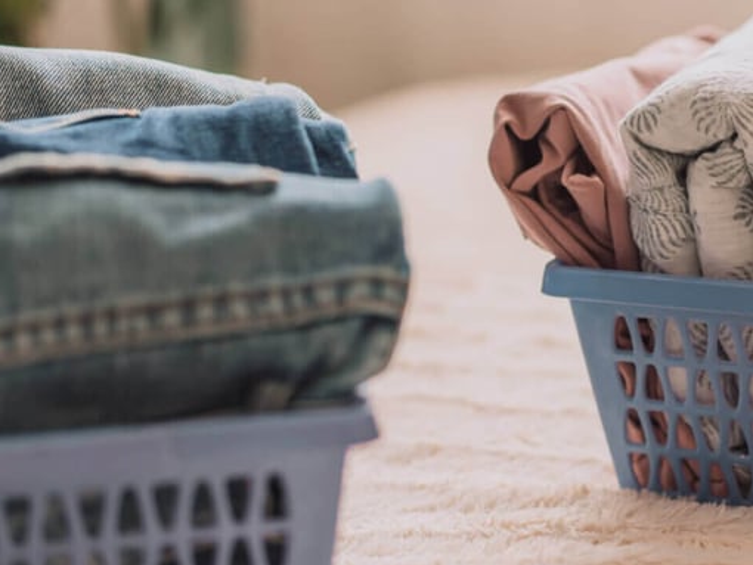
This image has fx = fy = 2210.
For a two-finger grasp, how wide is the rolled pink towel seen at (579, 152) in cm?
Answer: Around 6.7 centimeters across.
